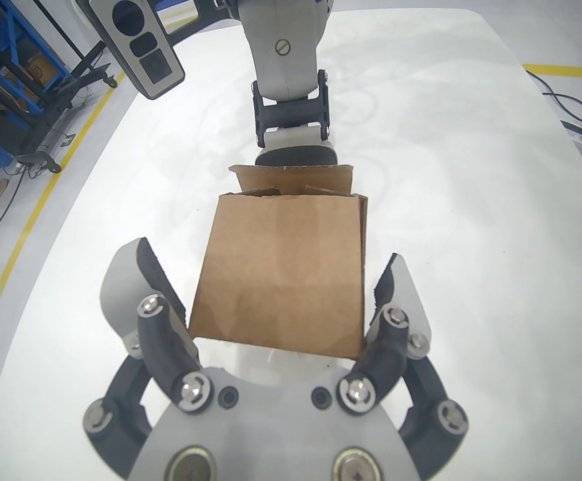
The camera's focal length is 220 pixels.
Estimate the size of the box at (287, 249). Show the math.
True size ≈ 9.6 cm
Edges: (274, 347), (299, 167)
Size in pixels = √((299 − 274)² + (347 − 167)²) = 182 px
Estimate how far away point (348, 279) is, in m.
0.10
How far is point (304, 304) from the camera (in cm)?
9.5
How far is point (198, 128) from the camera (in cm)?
29.2
